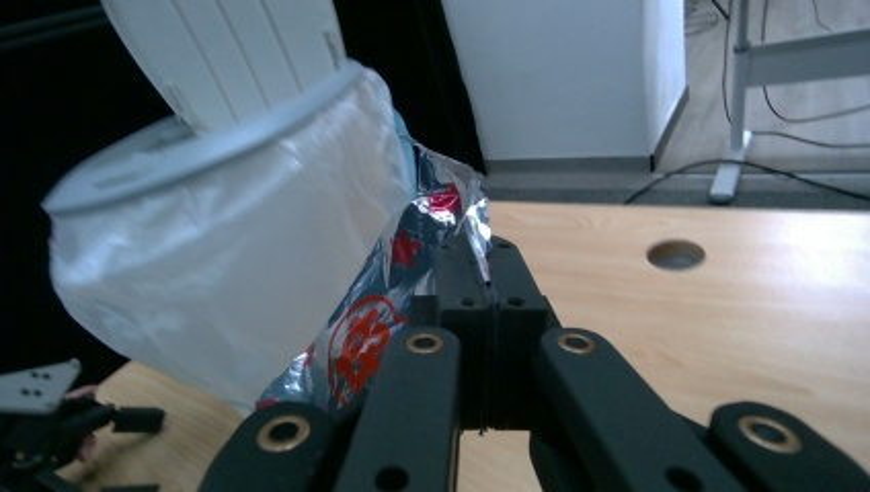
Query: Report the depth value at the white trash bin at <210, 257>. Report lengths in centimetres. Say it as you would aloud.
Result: twenty-two centimetres
